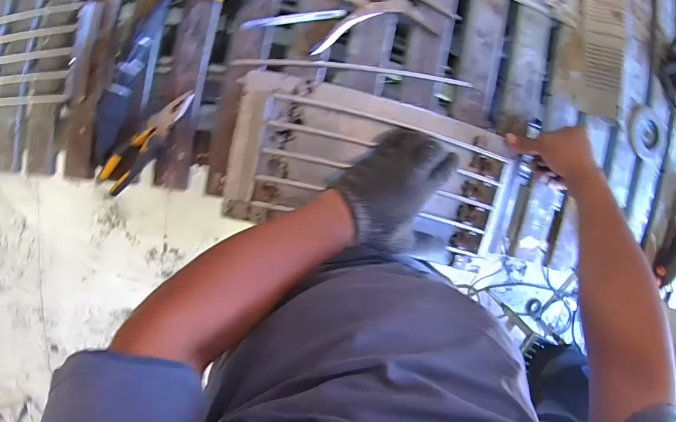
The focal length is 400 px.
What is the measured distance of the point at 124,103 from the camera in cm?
46.6

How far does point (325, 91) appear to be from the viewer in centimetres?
50.7

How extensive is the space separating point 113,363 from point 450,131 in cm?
48.4

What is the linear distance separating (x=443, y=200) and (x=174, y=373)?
421mm

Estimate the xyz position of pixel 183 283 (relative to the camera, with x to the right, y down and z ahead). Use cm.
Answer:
(-13.7, 6.2, 33.1)

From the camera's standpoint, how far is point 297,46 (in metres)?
0.495

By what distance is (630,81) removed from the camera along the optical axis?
51.8cm

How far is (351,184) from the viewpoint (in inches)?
18.28

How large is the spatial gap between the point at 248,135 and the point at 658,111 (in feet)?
2.320

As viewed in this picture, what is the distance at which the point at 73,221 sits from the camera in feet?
4.467

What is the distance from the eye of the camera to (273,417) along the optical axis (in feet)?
0.844

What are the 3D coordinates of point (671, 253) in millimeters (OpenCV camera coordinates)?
(690, 41, 608)

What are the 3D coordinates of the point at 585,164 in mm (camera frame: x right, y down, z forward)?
(308, -73, 431)

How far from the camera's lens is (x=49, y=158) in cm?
48.6

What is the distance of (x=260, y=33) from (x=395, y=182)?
0.262 m

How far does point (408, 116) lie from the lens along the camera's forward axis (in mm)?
524
